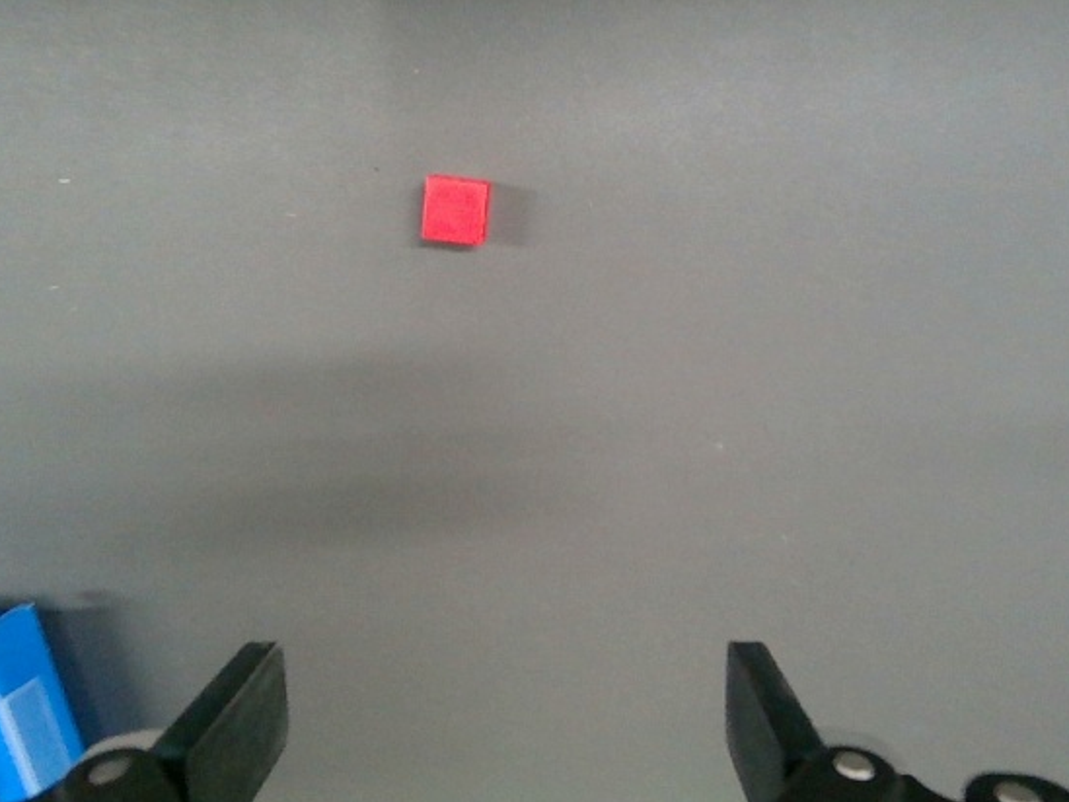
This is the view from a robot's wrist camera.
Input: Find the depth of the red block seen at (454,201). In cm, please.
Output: Depth: 44.2 centimetres.
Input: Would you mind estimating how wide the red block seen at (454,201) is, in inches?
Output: I'd estimate 1.5 inches.
